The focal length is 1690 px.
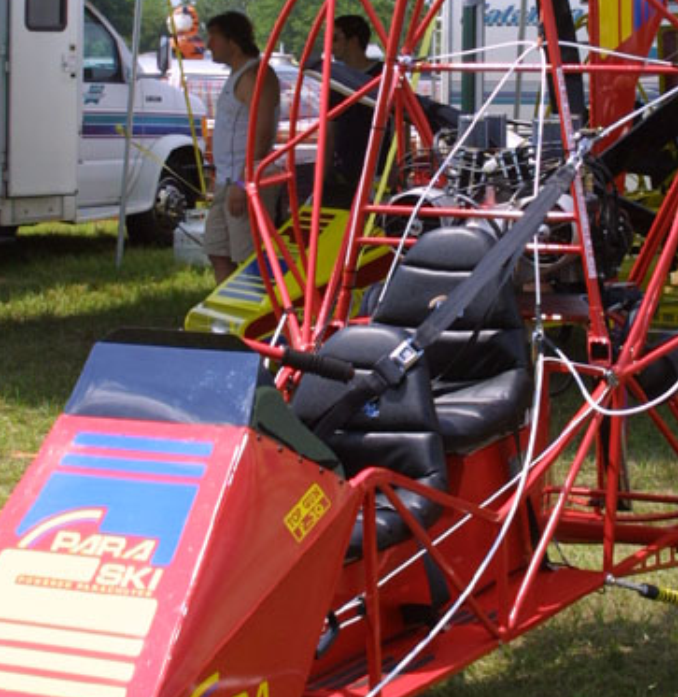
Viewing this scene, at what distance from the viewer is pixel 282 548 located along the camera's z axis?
367cm

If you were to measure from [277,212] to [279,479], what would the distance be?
268 inches

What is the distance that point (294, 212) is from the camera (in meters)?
5.74

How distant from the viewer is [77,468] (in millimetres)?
3797

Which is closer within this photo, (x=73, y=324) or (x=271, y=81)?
(x=271, y=81)

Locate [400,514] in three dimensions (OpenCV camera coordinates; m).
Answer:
(0.15, 0.39, 4.01)

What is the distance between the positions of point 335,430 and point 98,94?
33.8ft

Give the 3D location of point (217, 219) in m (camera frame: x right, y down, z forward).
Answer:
(-0.72, -0.77, 10.07)

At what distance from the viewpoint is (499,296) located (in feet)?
15.7

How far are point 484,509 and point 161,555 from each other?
1.19 meters

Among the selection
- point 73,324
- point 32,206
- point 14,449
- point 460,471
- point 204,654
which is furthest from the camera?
point 32,206

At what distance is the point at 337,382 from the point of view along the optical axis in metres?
4.31

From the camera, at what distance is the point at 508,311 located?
4.82 meters

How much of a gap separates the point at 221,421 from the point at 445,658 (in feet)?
3.03

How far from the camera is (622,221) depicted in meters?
5.11

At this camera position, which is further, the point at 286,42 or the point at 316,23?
the point at 286,42

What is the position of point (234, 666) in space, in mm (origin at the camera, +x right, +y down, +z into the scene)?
(-217, 660, 3509)

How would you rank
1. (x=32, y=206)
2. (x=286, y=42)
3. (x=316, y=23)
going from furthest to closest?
(x=286, y=42)
(x=32, y=206)
(x=316, y=23)

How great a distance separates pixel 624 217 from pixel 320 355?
127 cm

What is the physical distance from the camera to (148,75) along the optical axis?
14.9 metres

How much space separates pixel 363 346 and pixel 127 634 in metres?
1.35

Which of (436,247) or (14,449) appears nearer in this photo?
(436,247)

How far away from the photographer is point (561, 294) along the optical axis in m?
5.16
